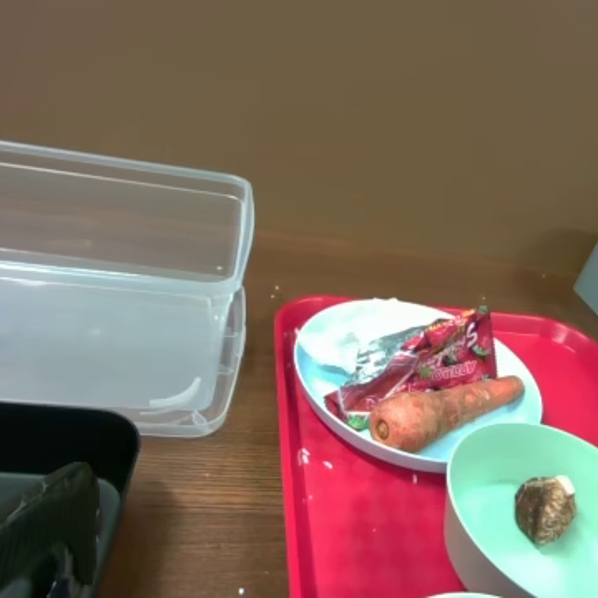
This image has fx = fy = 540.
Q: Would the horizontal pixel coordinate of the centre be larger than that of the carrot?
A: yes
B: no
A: B: no
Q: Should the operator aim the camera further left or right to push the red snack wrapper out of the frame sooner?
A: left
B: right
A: A: left
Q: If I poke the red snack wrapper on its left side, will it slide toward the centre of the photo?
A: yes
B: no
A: B: no
